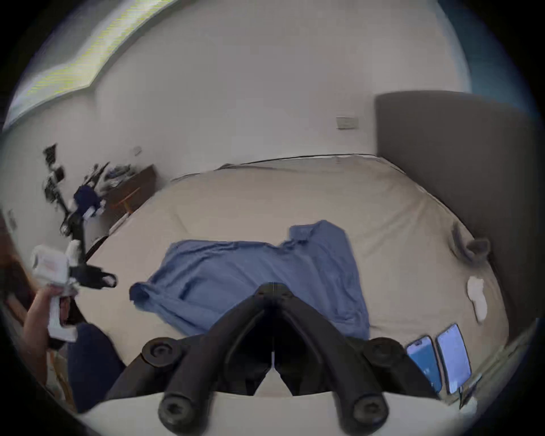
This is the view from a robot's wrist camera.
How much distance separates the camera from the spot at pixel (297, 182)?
0.84 meters
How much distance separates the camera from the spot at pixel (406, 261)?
0.34 meters
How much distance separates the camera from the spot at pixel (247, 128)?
1.18 meters
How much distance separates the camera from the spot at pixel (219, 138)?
1.25 meters
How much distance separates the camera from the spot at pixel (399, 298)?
0.27 meters
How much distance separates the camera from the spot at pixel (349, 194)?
0.67 meters
